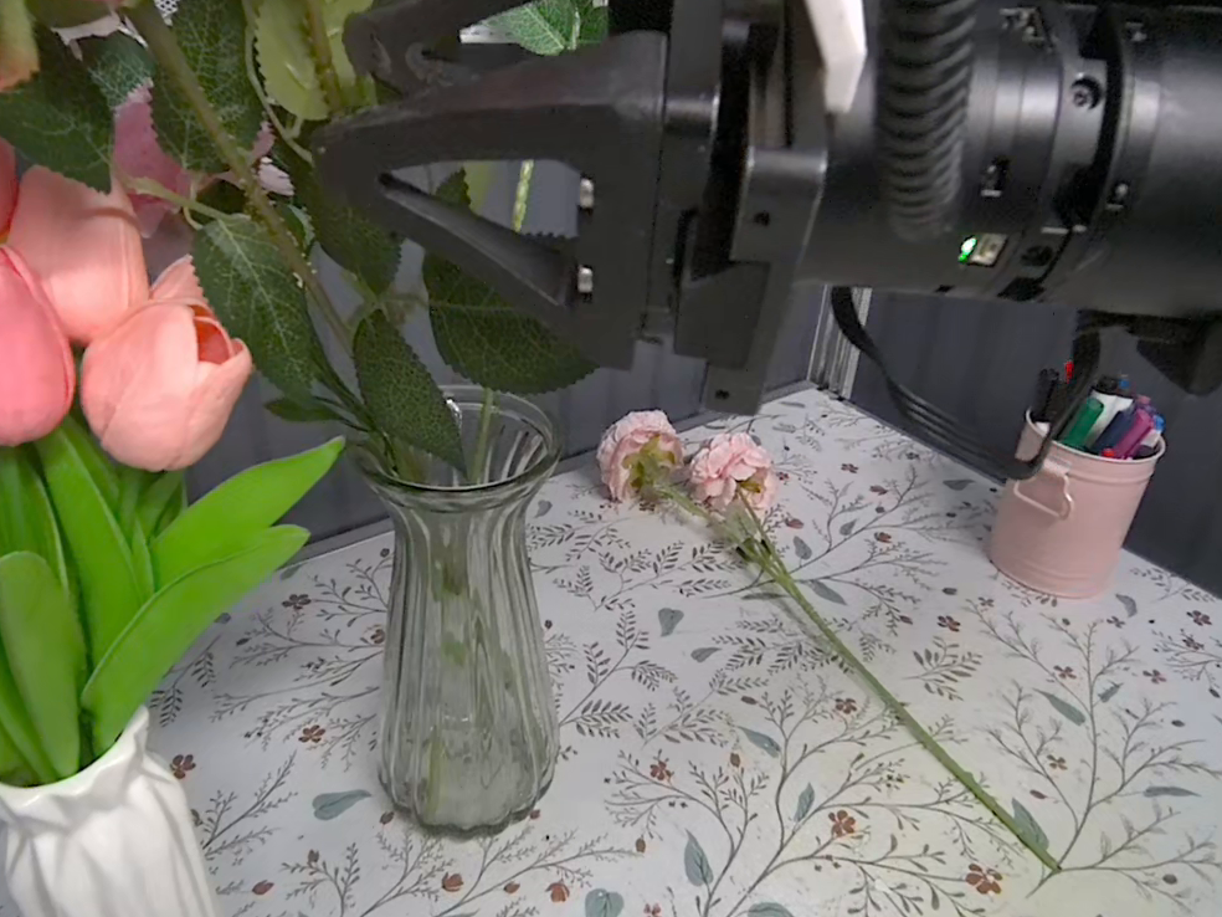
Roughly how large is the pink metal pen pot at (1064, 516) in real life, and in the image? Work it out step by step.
Physical size ≈ 10.9 cm
Edges: (1034, 589), (1090, 454)
Size in pixels = √((1090 − 1034)² + (589 − 454)²) = 146 px
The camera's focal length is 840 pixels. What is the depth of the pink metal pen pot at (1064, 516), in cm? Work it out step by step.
Depth = focal length × physical size / size in pixels = 840 × 10.9 / 146 = 62.7 cm
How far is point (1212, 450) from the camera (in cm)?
69.7
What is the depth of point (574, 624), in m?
0.600
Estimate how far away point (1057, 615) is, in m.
0.632
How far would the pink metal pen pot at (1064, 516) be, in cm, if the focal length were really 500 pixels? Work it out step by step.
Depth = focal length × physical size / size in pixels = 500 × 10.9 / 146 = 37.3 cm
